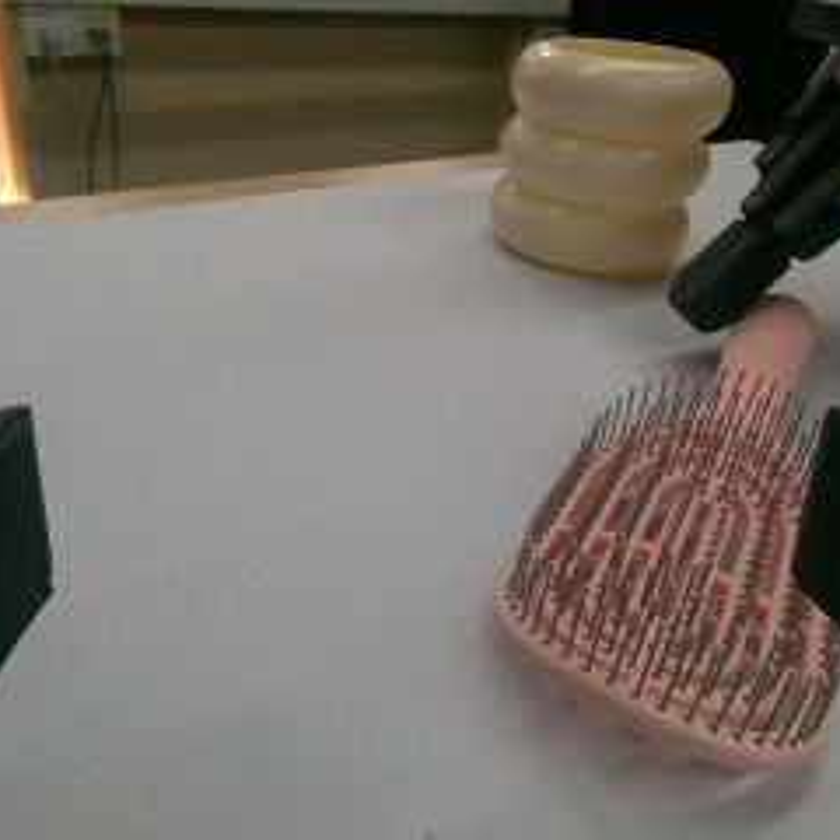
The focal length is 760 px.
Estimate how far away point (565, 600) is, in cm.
18.2
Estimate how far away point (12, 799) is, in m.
0.147
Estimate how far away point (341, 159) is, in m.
1.772
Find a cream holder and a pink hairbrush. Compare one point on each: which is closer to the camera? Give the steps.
Cream holder: at (621, 99), depth ~ 33.4 cm
Pink hairbrush: at (652, 603), depth ~ 17.9 cm
Compare the depths: 17.9 < 33.4
Closer to the camera: pink hairbrush
